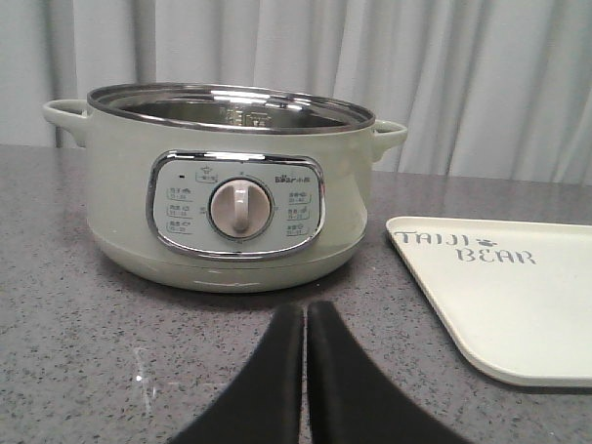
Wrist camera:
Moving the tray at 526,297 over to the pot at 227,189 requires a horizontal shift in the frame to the left.
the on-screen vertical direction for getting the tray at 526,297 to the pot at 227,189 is up
